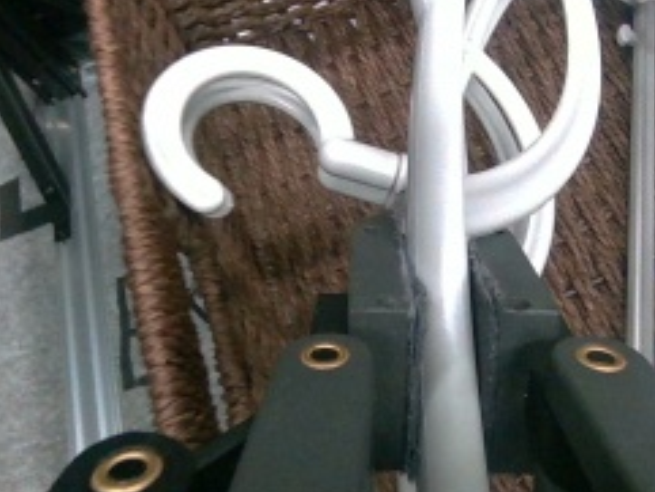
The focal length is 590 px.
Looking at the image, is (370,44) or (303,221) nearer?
(303,221)

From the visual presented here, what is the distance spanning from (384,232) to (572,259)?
0.522 feet

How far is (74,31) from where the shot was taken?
123.3 cm

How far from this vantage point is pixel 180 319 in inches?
5.64

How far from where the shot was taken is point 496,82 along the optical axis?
21.1 centimetres

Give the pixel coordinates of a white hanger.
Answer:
(438, 172)

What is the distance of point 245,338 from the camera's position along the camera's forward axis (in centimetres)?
19.9

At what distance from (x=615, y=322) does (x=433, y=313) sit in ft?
0.55

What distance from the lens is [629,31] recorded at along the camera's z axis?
0.858 ft

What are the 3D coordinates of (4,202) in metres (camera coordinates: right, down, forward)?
(-0.625, -0.085, 1.193)

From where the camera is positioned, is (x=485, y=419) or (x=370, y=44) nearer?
(x=485, y=419)

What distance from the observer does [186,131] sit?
186 millimetres

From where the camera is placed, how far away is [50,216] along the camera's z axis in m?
1.16

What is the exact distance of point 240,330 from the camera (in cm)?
19.6

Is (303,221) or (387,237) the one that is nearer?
(387,237)

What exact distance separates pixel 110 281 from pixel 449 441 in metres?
1.07

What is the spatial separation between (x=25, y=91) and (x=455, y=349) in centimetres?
132.0

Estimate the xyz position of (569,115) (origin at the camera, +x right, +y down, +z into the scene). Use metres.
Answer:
(0.046, -0.025, 0.107)
